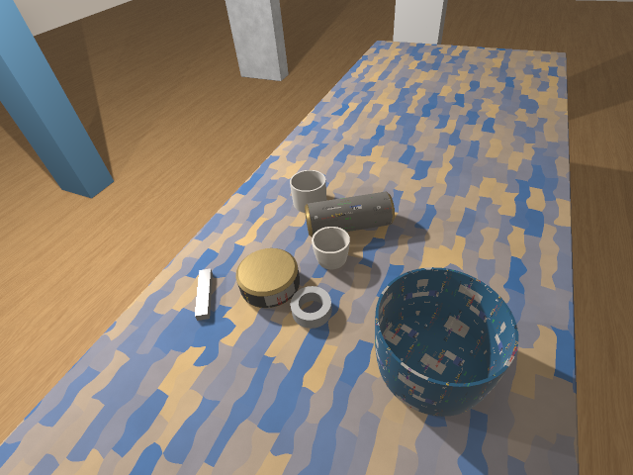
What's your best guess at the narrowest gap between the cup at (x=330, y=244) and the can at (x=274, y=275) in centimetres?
~3 centimeters
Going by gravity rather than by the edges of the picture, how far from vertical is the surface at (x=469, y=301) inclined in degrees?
~3°
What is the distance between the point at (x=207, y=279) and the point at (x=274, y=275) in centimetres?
~11 centimeters
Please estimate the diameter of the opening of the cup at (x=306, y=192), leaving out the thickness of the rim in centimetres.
~6 centimeters
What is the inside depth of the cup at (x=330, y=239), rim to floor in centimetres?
~4 centimeters
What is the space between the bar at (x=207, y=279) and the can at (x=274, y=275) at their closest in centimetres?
~4 centimeters
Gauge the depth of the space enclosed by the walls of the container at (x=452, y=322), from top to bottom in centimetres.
~8 centimeters
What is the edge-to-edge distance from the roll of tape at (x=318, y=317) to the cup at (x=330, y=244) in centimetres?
~4 centimeters
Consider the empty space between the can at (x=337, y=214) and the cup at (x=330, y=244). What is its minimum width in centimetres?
~1 centimeter
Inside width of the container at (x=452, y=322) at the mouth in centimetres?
~13 centimeters
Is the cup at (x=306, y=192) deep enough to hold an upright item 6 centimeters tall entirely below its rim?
no
